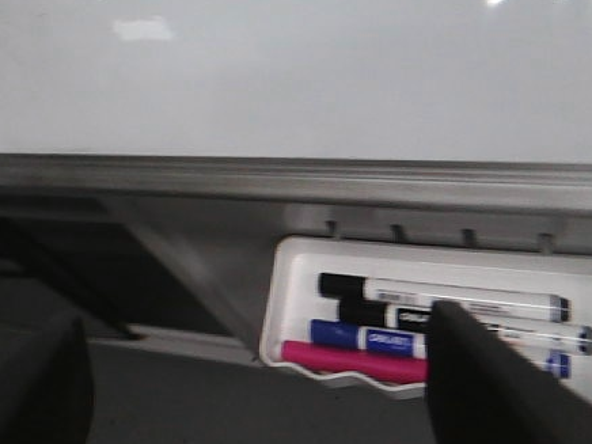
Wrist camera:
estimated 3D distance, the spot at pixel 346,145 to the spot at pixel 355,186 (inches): 0.7
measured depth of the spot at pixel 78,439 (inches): 4.1
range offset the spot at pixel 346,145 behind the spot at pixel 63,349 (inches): 7.0
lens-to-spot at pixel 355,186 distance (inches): 11.0
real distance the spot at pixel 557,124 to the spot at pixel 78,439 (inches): 8.0
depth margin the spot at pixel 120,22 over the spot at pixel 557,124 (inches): 1.7
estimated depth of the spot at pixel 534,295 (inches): 15.4
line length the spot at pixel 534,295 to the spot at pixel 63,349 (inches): 13.4
